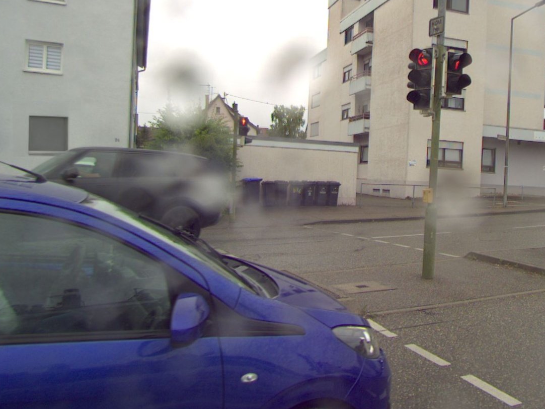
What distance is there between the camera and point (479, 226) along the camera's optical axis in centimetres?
1340

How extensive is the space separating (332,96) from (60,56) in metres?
23.2

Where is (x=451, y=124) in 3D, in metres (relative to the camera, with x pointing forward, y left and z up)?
(28.31, -10.52, 4.52)

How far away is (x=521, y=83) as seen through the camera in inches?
1241

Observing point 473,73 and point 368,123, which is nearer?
point 473,73

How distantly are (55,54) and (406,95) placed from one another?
17.0 meters

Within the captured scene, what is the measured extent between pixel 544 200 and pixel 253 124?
178ft

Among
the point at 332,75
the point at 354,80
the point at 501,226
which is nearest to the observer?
the point at 501,226

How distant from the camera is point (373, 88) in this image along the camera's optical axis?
31.6m

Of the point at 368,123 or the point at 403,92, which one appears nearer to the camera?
the point at 403,92

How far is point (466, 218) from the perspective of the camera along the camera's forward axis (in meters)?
15.7

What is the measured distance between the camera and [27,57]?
761 inches

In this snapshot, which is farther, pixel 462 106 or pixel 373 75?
pixel 373 75

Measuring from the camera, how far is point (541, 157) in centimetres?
3224

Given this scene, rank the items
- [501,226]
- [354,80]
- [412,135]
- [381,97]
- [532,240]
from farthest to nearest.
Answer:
[354,80] > [381,97] > [412,135] > [501,226] > [532,240]

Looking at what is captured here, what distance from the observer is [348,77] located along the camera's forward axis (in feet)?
113

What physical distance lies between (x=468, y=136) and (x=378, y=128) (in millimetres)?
5454

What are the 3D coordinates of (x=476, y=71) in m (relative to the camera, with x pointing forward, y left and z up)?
(28.63, -12.22, 7.65)

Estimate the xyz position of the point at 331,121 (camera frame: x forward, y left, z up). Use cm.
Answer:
(3845, -466, 629)

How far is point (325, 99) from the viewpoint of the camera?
39.8 metres

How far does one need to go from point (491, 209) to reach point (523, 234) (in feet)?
24.9

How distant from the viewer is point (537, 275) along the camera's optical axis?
6.97m

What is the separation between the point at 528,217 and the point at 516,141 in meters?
18.3
